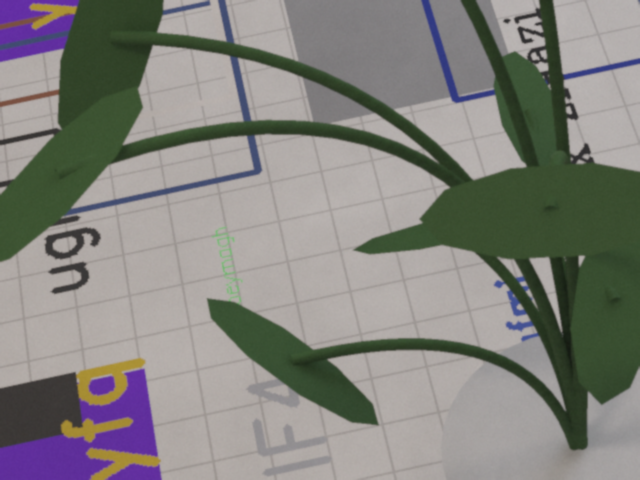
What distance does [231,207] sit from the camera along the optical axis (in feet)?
3.06

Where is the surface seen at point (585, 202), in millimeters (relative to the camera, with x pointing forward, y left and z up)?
(512, -66, 9)

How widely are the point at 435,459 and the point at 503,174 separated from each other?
0.33m

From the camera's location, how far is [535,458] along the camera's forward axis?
28.57 inches

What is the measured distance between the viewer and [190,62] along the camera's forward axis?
994mm

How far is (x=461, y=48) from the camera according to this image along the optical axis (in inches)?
38.52

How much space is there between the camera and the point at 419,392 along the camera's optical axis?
2.814 ft

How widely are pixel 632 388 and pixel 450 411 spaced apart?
0.07m

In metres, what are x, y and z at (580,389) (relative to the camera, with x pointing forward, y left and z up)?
(0.693, -0.088, -0.050)

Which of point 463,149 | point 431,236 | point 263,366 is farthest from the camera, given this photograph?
point 463,149

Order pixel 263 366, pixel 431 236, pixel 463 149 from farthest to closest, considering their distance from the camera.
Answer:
pixel 463 149 → pixel 431 236 → pixel 263 366

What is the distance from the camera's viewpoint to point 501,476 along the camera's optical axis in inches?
28.45

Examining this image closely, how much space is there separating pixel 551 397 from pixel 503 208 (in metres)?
0.19

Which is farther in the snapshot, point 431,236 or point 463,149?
point 463,149

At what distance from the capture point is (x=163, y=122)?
971mm

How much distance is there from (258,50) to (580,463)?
0.22 meters

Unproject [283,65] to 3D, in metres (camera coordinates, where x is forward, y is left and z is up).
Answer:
(0.587, 0.010, 0.050)

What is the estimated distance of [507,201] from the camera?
1.705ft

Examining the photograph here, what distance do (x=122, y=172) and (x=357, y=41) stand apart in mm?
132

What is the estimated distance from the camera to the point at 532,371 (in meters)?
0.75

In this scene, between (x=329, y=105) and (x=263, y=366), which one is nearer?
(x=263, y=366)

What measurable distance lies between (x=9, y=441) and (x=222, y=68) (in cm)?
22.4

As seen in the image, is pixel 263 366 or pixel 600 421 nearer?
pixel 263 366
